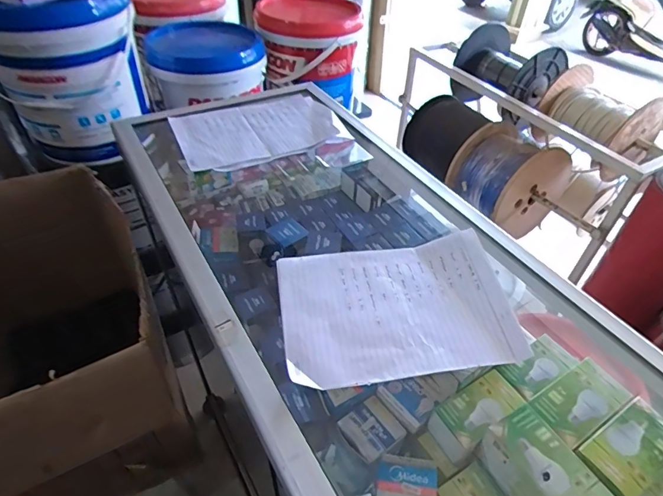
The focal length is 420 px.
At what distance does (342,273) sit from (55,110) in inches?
32.58

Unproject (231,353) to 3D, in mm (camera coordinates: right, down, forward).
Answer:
(-102, 108, 437)

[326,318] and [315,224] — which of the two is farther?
[315,224]

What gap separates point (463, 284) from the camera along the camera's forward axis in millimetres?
496

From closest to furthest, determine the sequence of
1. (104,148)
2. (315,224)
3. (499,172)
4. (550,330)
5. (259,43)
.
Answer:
1. (315,224)
2. (550,330)
3. (104,148)
4. (259,43)
5. (499,172)

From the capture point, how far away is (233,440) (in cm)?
150.0

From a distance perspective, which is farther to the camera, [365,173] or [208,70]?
[208,70]

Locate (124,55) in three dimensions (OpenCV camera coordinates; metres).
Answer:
(-0.438, -0.408, 0.931)

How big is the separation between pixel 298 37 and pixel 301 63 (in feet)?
0.241

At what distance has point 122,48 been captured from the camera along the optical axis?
3.045 feet

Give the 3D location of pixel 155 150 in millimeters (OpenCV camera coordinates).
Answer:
(-466, -258, 1155)

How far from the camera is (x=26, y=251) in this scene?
108.2cm

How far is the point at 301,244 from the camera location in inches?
25.67

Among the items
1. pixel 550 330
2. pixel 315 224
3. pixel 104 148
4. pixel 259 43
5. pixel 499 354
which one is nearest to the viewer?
pixel 499 354

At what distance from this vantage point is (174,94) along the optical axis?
45.17 inches

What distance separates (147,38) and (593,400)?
1.340m

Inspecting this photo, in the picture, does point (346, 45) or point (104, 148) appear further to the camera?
point (346, 45)

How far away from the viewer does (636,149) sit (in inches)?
51.21

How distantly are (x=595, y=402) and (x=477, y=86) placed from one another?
5.453 feet

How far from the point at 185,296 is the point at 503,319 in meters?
1.262

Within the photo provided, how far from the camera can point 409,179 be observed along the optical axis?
2.397 feet

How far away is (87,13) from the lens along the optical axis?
34.01 inches

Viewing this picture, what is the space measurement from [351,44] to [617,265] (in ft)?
3.460
